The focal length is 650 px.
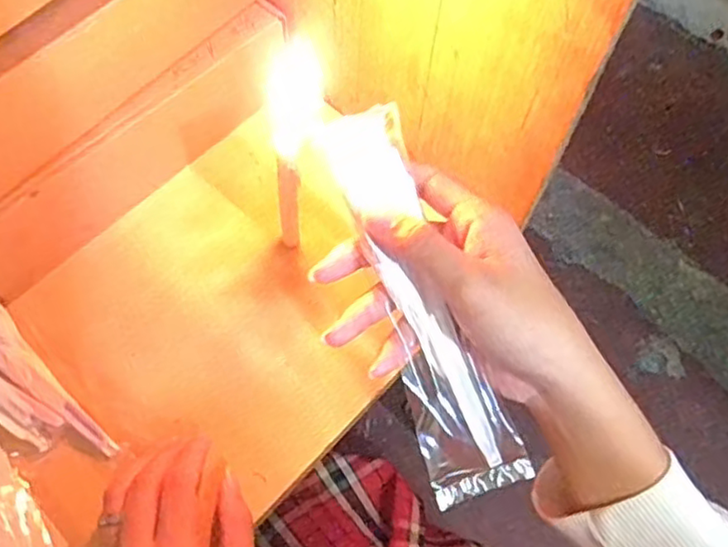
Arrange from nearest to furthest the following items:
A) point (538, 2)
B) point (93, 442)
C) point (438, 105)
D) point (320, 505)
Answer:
point (538, 2) < point (93, 442) < point (438, 105) < point (320, 505)

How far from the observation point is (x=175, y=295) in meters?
0.439

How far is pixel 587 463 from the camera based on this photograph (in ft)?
1.021

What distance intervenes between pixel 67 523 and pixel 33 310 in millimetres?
136

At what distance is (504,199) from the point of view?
44.6cm

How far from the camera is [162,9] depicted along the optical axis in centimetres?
40.0

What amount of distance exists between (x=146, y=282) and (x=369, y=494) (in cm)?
22.9

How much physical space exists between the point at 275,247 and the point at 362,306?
159 millimetres

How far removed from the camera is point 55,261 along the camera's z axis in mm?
436

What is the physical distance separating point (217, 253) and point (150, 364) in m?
0.090

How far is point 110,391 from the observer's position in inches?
15.75

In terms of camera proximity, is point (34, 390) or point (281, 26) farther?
point (281, 26)

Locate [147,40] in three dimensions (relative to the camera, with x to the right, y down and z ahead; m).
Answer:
(-0.134, -0.144, 0.403)

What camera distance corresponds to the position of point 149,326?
425 millimetres

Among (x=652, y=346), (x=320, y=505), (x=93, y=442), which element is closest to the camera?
(x=93, y=442)

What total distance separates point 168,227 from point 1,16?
172mm

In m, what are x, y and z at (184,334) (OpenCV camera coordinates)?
(-0.118, 0.040, 0.425)

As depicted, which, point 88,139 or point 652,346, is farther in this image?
point 652,346

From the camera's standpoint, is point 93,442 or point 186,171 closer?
point 93,442

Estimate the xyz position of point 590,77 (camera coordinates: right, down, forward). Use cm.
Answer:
(11.4, -9.9, 33.1)

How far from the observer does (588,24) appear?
30.9 centimetres

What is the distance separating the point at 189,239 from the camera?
461 millimetres

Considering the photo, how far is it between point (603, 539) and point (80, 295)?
342 mm
